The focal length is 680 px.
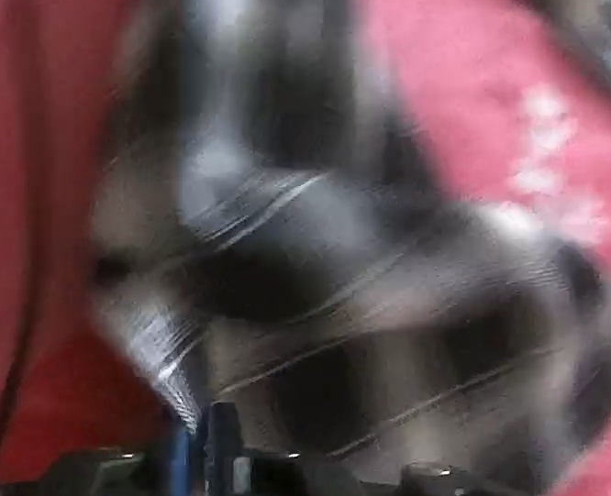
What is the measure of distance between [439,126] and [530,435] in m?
0.112

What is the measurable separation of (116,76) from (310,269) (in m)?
0.087

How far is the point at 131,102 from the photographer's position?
0.565ft

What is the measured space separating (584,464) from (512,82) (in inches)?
6.06

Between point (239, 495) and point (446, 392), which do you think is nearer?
point (239, 495)

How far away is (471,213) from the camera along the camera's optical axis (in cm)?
20.0

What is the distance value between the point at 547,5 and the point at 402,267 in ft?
0.587

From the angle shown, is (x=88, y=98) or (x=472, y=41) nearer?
(x=88, y=98)

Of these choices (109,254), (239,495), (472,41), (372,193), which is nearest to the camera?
(239,495)

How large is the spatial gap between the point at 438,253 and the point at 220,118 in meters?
0.071

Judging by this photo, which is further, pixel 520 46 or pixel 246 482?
pixel 520 46

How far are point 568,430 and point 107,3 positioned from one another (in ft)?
0.712

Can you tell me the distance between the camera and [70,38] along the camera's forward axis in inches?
7.69

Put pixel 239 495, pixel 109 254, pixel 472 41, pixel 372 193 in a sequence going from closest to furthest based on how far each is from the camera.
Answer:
pixel 239 495 → pixel 109 254 → pixel 372 193 → pixel 472 41

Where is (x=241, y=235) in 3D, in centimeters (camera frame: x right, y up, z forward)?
(-1.5, 0.3, 16.1)

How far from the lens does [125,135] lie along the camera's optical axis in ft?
0.552

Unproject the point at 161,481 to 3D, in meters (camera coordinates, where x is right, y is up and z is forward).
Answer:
(-0.020, -0.034, 0.093)

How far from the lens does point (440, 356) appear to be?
19.5 cm

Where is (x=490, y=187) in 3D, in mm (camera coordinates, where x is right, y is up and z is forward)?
(68, 22, 243)

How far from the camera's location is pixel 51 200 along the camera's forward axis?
183mm

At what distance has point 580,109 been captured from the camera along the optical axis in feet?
0.938

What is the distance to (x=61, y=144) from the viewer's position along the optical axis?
18.8 centimetres

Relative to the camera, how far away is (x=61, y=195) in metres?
0.185
